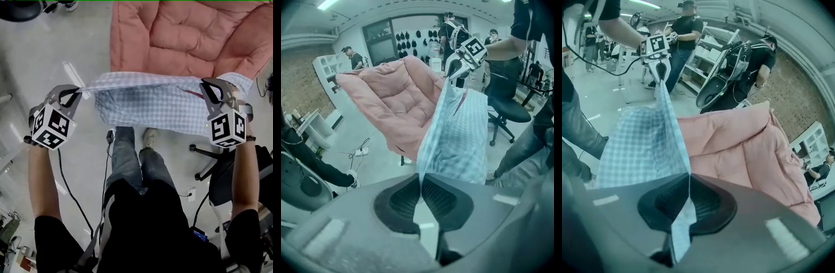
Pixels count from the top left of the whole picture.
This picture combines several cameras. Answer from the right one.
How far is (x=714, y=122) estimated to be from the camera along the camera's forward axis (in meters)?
0.37

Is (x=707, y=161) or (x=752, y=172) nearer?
(x=752, y=172)

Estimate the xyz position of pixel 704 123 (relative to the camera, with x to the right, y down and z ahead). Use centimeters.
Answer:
(2.9, -6.1, 37.0)

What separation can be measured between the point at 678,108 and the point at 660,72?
1248 mm

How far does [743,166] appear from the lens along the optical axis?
349mm

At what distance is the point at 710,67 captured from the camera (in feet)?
5.87

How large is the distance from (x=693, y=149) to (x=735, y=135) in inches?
8.67

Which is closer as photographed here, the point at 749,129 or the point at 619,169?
the point at 619,169

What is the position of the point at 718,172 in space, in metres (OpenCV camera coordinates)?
(0.100, 0.181, 0.384)

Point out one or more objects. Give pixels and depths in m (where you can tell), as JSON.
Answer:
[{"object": "pink cushion", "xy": [754, 155], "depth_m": 0.326}, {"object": "checked fabric", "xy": [646, 143]}]

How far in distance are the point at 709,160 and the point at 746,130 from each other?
0.775ft

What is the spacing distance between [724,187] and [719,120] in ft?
1.09

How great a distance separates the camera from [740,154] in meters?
0.37

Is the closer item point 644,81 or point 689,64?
point 644,81

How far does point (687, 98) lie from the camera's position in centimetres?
181.3

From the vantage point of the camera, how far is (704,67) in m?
1.97

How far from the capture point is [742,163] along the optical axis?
14.00 inches

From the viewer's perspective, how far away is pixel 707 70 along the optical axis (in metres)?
1.86
